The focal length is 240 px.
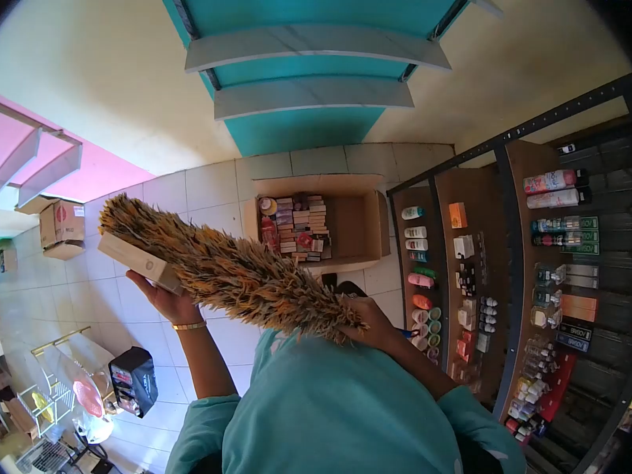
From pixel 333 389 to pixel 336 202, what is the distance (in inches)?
42.20

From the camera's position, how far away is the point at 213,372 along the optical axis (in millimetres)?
322

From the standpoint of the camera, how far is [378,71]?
0.614 meters

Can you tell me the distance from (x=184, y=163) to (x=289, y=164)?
0.562 m

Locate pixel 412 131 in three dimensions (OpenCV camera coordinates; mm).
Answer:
(556, -601, 1215)

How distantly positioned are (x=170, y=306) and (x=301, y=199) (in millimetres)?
892

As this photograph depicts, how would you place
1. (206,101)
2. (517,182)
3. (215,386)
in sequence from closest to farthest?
1. (215,386)
2. (517,182)
3. (206,101)

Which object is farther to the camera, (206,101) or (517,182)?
(206,101)

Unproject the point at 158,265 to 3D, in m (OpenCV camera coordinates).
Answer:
(-0.168, 0.030, 0.220)

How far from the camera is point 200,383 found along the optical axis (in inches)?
12.46

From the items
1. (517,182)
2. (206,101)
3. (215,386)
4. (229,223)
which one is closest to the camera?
(215,386)

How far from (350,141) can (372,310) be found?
41.28 inches

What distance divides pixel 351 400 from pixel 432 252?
3.324 feet

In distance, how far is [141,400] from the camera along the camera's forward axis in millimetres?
897

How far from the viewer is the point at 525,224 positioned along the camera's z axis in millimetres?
450

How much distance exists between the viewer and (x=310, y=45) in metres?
0.381

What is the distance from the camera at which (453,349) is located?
821 mm

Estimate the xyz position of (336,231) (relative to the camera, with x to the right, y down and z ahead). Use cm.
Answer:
(10.8, -3.1, 125.1)

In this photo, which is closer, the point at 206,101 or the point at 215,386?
the point at 215,386

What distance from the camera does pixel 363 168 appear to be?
4.207 feet

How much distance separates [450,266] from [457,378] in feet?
1.690

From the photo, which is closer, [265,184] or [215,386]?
[215,386]

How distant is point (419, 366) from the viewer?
12.41 inches
